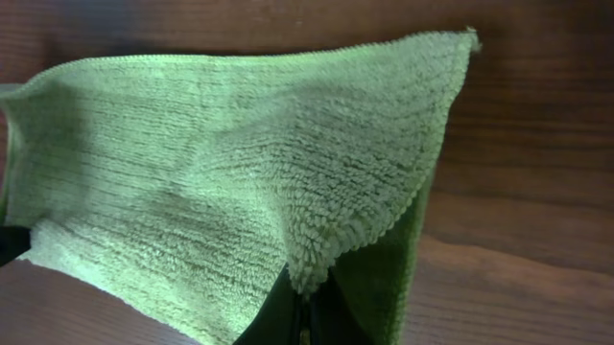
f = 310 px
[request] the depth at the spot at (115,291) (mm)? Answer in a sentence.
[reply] The spot at (115,291) appears at a camera distance of 199 millimetres.
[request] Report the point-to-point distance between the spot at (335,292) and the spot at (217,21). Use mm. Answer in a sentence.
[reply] The spot at (335,292) and the spot at (217,21) are 189 millimetres apart.
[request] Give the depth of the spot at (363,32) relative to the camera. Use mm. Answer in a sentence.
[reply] In this image, the depth of the spot at (363,32) is roughly 177 millimetres.
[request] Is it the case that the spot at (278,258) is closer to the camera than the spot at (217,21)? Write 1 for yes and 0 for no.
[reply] 1
